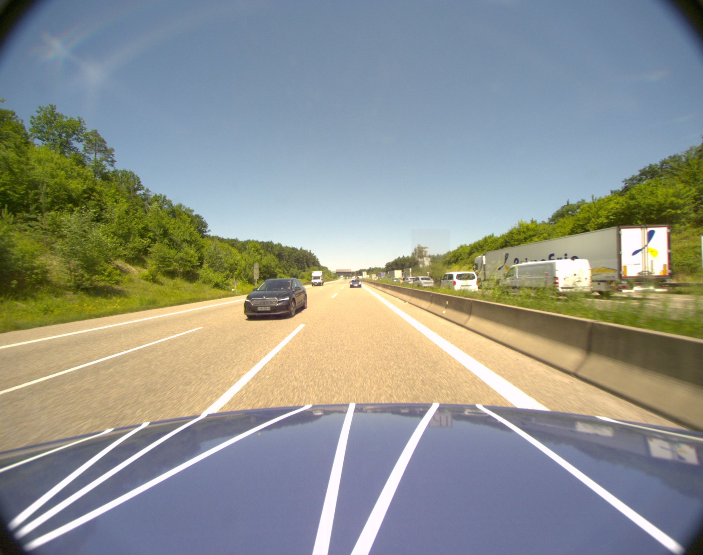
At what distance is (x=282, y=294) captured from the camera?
33.2ft

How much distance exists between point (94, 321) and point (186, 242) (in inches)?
747

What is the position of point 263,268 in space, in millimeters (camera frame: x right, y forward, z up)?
(-17196, 47669, 2238)

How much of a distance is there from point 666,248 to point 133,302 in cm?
3229

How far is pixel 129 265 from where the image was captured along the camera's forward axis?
73.5 feet

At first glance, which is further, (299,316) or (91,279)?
(91,279)

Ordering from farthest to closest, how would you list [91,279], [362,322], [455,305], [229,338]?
[91,279] > [362,322] > [455,305] > [229,338]

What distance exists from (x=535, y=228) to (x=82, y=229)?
198ft

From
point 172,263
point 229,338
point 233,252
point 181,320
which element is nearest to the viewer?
point 229,338

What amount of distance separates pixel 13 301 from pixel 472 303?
20988 mm

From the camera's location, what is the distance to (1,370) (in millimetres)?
5062

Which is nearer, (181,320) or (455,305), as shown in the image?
(455,305)

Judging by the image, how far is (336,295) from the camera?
75.6 ft

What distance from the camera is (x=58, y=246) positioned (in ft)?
57.5

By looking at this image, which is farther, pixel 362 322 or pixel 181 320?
pixel 181 320

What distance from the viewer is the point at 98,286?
55.4ft

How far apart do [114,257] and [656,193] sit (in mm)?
51627

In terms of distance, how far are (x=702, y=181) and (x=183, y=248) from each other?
54.2 meters

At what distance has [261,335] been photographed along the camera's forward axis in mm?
7435

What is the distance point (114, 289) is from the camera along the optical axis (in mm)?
18125

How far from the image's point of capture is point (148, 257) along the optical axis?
26.4 m

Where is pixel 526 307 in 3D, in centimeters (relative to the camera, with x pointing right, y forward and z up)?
(424, 605, -67)

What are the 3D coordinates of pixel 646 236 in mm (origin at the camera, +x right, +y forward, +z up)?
(15029, 12616, 2214)
